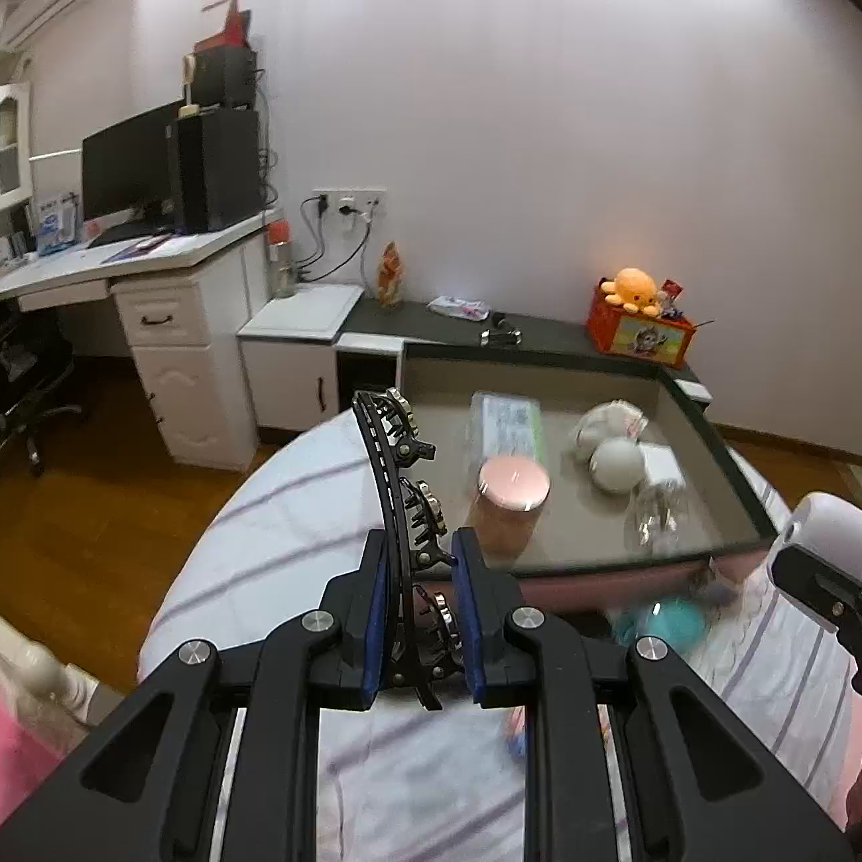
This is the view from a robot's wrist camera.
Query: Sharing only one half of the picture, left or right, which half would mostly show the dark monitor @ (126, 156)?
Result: left
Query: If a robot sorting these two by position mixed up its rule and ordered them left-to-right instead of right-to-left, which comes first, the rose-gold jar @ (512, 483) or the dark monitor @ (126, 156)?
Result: the dark monitor
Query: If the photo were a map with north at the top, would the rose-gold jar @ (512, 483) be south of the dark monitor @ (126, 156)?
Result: yes
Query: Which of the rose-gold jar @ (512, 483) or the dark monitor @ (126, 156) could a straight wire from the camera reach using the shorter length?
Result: the rose-gold jar
